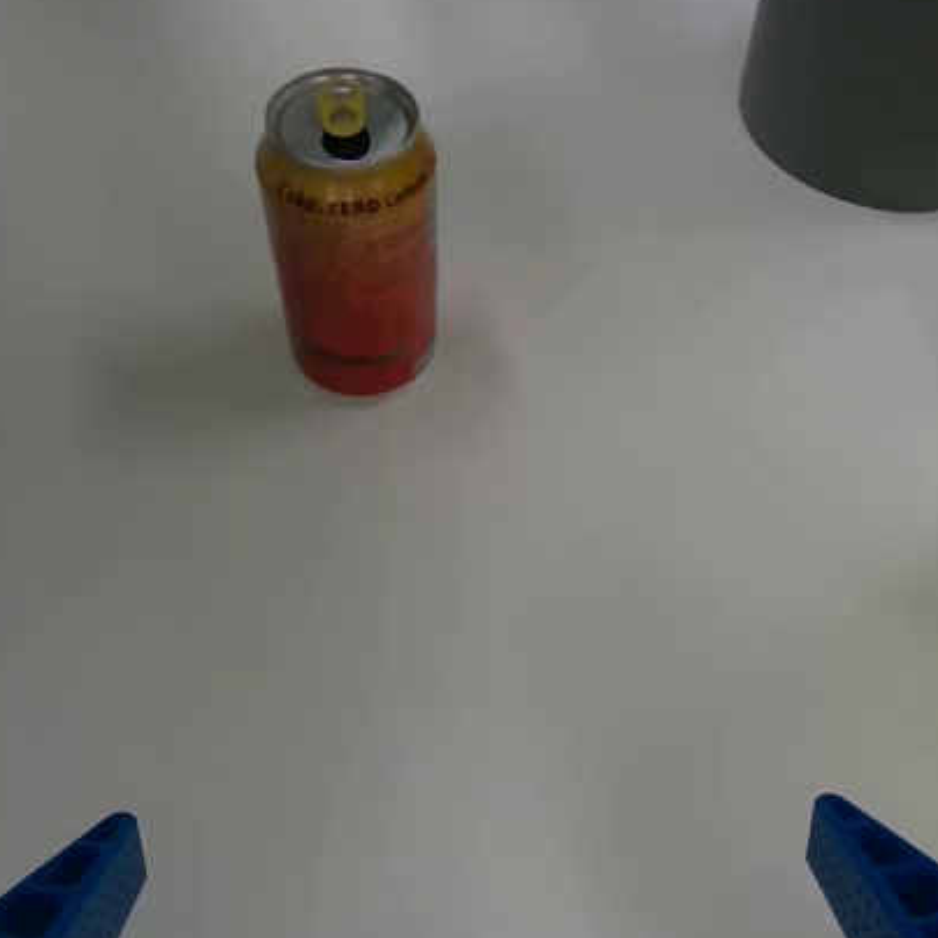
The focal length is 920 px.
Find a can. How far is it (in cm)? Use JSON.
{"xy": [349, 184], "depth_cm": 30.7}
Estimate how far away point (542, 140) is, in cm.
50.3
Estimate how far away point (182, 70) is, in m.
0.50
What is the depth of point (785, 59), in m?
0.47
